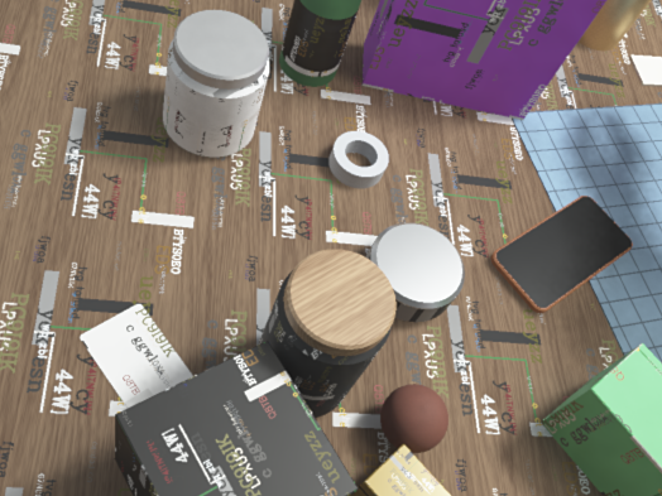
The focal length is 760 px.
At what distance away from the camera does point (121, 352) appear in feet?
1.906

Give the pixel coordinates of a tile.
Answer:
(652, 71)

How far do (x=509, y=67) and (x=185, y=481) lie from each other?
514 millimetres

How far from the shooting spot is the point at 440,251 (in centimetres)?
66.1

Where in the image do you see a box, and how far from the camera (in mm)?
(229,466), 458 mm

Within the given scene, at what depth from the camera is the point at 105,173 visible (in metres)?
0.661

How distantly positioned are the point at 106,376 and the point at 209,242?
0.145 m

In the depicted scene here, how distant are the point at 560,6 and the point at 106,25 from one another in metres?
0.430

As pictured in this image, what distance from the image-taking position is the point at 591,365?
2.235 feet

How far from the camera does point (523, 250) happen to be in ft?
2.351

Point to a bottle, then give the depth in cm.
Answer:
(322, 15), 69.5 cm

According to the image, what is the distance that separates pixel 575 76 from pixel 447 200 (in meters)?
0.266

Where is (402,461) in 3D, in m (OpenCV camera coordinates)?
(0.052, 0.155, 0.552)

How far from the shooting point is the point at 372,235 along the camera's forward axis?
0.696m

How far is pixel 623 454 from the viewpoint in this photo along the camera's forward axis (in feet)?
1.886

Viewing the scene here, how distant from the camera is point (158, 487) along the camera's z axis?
442 millimetres

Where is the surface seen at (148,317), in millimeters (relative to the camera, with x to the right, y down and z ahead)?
(-145, 55, 601)
